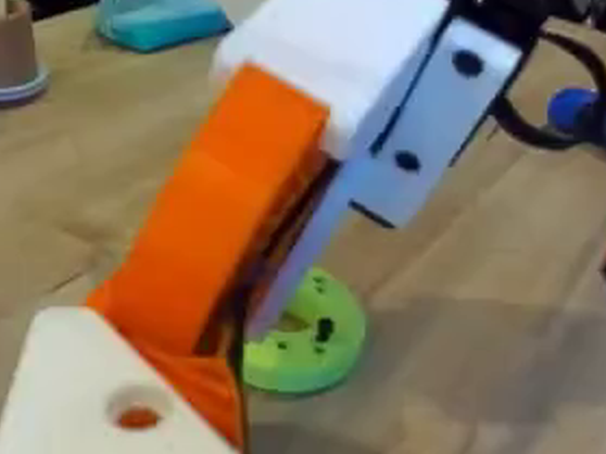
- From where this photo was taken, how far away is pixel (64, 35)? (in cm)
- The range from the camera to pixel (64, 35) is 72.4 cm.
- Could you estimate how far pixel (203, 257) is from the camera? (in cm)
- The distance from the camera to pixel (203, 257) is 13.2 cm.
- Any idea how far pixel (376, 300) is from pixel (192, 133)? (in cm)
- distance from pixel (376, 300) to pixel (192, 133) is roughly 22.0 cm
